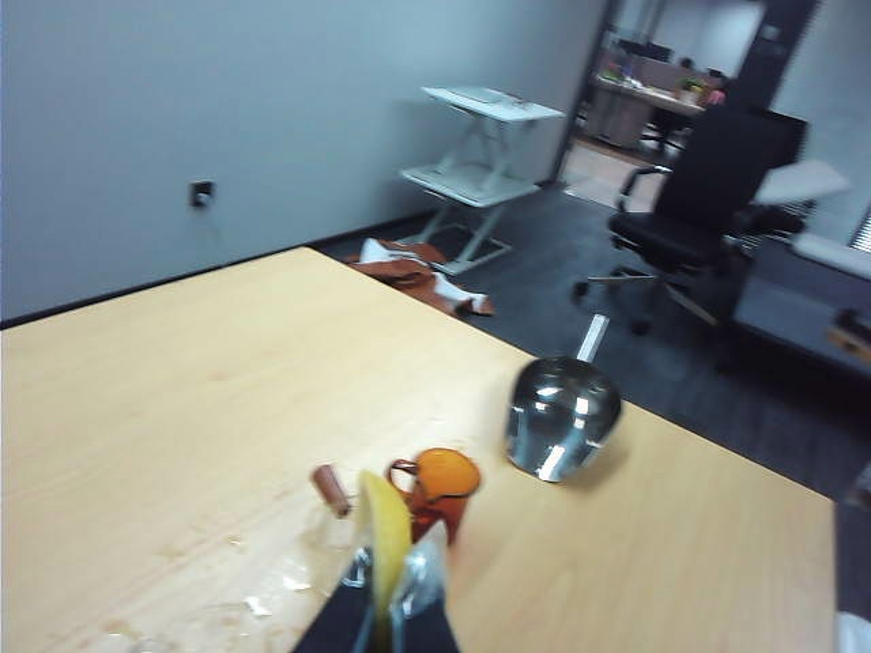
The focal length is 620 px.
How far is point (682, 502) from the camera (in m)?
0.631
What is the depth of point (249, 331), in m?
0.723
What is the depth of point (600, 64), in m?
4.594
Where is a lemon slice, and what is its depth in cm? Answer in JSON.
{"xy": [384, 533], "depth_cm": 9.7}
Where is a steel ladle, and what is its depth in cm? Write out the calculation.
Pixel: (562, 414)
Edge pixels: (537, 359), (600, 446)
Size in the image = √((600 - 537)² + (446 - 359)²) = 107 px
Real size ≈ 12.6 cm
Depth = focal length · real size / size in the image = 620 · 12.6 / 107 = 73.0 cm
